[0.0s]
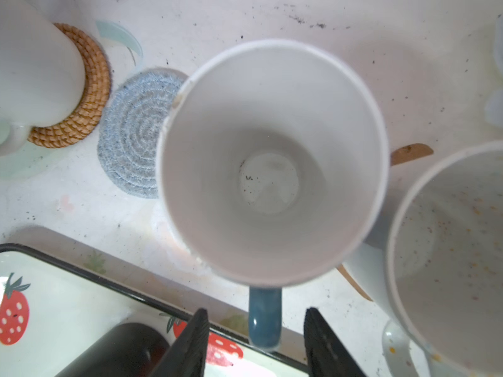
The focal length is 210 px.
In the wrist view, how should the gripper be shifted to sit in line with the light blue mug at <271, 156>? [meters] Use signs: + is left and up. -0.015, 0.038
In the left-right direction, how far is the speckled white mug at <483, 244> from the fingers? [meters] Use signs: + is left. -0.138
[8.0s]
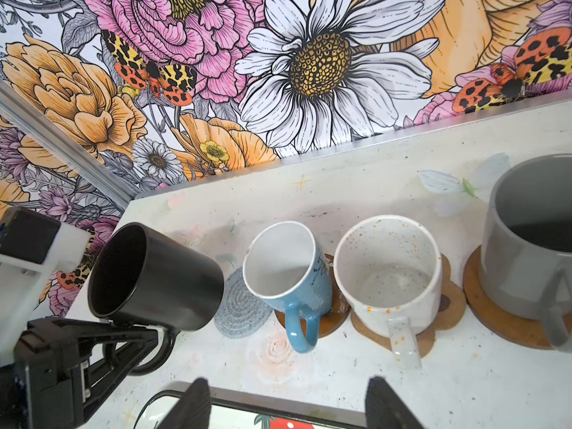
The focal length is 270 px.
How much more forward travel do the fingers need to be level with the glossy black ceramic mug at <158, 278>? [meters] 0.135
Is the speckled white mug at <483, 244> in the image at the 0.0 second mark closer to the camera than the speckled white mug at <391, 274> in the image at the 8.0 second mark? Yep
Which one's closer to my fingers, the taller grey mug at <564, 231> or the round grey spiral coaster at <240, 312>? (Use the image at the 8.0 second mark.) taller grey mug
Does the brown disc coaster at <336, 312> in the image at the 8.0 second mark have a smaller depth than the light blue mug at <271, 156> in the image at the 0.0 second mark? Nope
